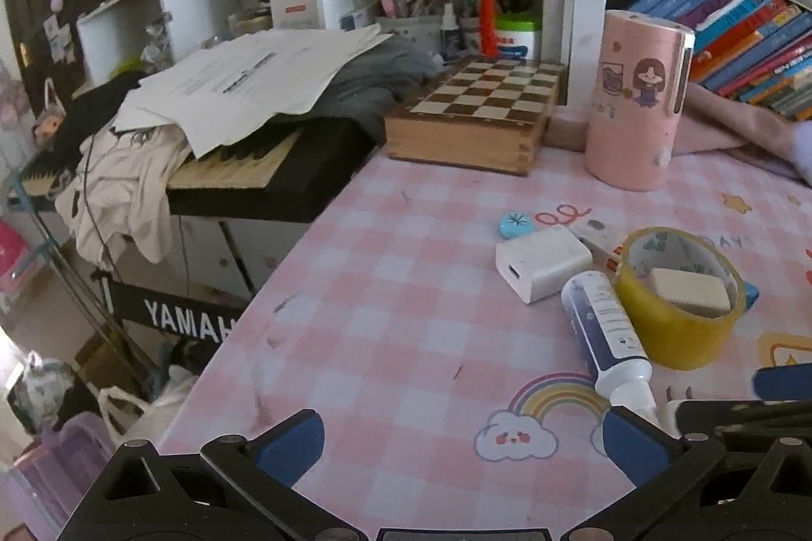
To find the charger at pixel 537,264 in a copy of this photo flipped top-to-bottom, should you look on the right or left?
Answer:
right
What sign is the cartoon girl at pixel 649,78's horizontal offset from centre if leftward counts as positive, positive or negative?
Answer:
negative
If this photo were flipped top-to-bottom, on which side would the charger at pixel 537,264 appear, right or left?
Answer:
right
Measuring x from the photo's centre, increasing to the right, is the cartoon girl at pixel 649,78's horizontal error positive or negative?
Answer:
positive
